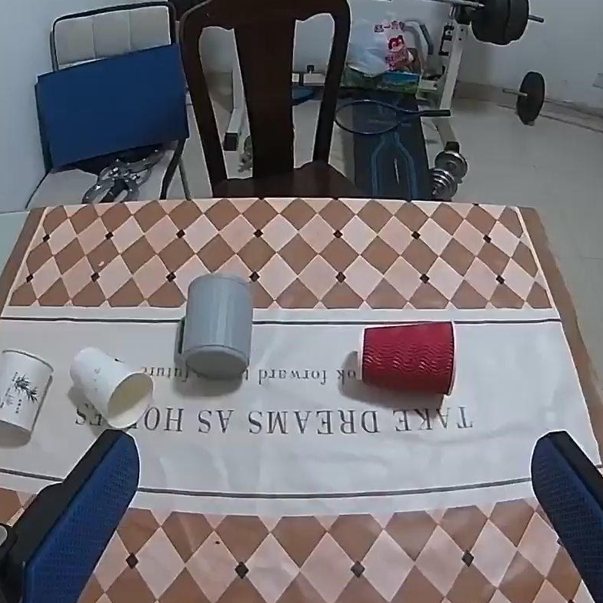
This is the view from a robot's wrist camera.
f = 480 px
<question>If the grey mug and the red ribbed cup located at 404,358 swapped places, on which side of the grey mug would the red ribbed cup located at 404,358 then be in the image, left or right?</question>
<answer>Left.</answer>
<question>Suppose someone at the camera is told the grey mug is leftward of the white paper cup located at 23,375. Were they told the truth?</question>
<answer>No.</answer>
<question>To stop the white paper cup located at 23,375 from being pushed sideways into the red ribbed cup located at 404,358, which side of the white paper cup located at 23,375 should a stopper go on, right or left, as the camera sees it?</question>
<answer>Right.</answer>
